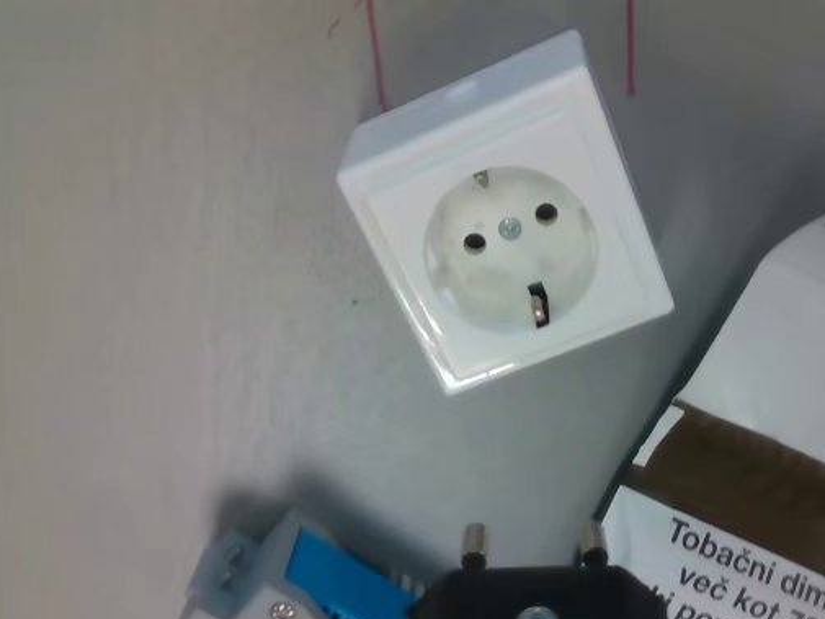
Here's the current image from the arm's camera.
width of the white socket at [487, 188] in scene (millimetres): 59
